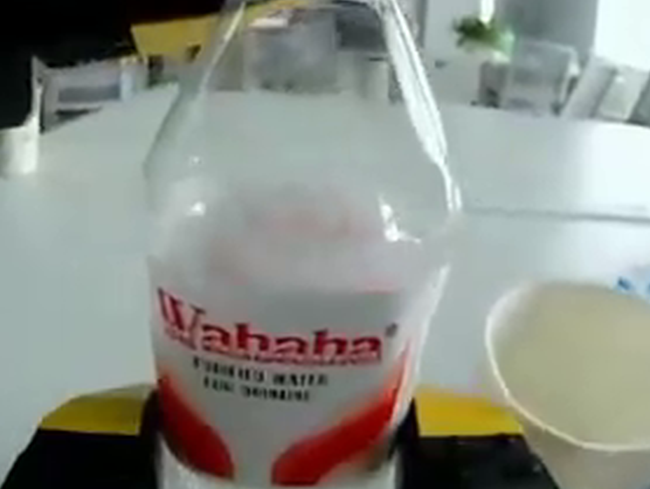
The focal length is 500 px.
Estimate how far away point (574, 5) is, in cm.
379.8
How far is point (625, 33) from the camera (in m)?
3.11
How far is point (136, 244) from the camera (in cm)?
31.9
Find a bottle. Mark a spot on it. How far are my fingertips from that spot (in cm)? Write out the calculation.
Where the fingertips would meet: at (312, 375), depth ≈ 12.8 cm
Bottle: at (302, 188), depth ≈ 6.7 cm
Forward = object depth - fingertip depth = 6.7 - 12.8 = -6.1 cm
Right of the fingertips ≈ -0.7 cm
Down from the fingertips ≈ -5.3 cm
Distance = √(forward² + right² + down²) = √((-6.1)² + (-0.7)² + (-5.3)²) = 8.1 cm
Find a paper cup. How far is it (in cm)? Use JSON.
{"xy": [609, 380], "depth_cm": 11.4}
